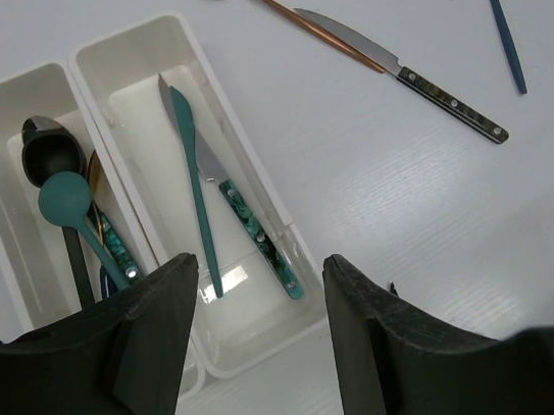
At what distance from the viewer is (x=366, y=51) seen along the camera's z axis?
0.383 meters

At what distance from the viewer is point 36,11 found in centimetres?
38.7

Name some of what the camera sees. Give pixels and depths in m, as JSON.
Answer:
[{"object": "teal-handled knife", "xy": [252, 223], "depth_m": 0.330}, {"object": "teal spoon", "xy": [67, 200], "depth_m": 0.299}, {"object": "teal knife", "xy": [195, 184], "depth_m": 0.340}, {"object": "black spoon", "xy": [48, 152], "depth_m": 0.321}]

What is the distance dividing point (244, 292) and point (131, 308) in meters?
0.241

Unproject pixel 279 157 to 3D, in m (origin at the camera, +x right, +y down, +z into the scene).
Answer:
(0.002, -0.045, 0.359)

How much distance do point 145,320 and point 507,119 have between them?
39.0 cm

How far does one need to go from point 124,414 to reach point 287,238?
0.222m

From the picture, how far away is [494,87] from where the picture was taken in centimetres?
38.2

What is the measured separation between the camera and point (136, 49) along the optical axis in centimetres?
33.3

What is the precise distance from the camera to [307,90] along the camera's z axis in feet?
1.232

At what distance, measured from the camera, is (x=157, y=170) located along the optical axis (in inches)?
13.66

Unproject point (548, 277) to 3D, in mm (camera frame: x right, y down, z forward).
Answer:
(233, 61, 340)

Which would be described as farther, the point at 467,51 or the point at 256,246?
the point at 467,51

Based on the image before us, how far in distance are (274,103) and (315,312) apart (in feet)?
0.632

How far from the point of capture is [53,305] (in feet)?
0.971

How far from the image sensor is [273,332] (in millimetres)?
310

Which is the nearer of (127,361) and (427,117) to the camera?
(127,361)
